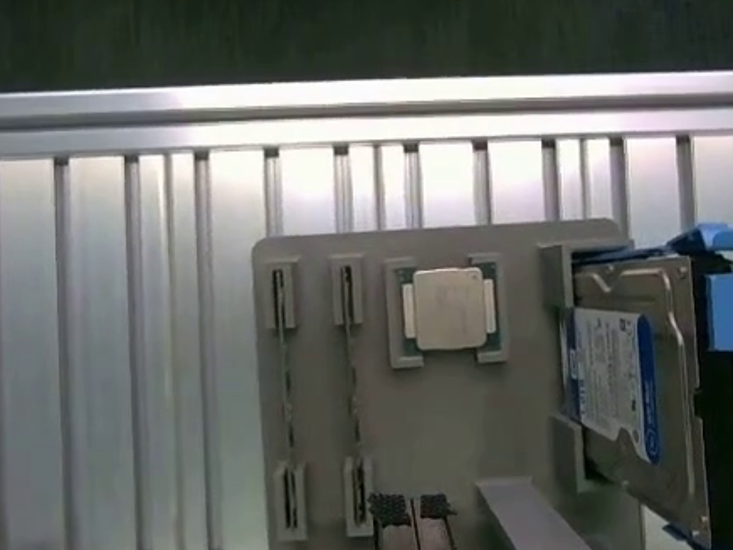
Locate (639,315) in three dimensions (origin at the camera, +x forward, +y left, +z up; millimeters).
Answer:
(262, -109, -16)

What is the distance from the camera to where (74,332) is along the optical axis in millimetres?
375

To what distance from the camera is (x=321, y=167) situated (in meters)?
0.379

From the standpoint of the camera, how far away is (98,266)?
0.376m

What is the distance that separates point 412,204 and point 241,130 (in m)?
0.107

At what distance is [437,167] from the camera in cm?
37.9

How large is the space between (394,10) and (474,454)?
1.058 meters

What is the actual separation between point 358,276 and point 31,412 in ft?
0.659

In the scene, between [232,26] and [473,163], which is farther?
[232,26]

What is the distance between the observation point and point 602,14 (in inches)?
49.22

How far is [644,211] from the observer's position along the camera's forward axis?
1.246 feet

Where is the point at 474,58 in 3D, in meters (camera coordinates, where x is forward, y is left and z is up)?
(1.238, -0.205, 0.409)

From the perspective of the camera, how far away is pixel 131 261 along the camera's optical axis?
0.378 meters

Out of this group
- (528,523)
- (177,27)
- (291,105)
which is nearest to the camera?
(528,523)

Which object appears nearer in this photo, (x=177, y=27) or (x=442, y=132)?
(x=442, y=132)

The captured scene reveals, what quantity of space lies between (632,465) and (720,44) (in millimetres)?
1250

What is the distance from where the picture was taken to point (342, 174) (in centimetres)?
38.3

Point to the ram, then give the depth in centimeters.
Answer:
(352,399), 36.4 centimeters

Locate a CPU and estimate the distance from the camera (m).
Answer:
[448, 310], 0.356 m

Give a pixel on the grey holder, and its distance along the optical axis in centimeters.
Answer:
[431, 429], 36.7 centimeters

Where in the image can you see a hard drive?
[646,412]
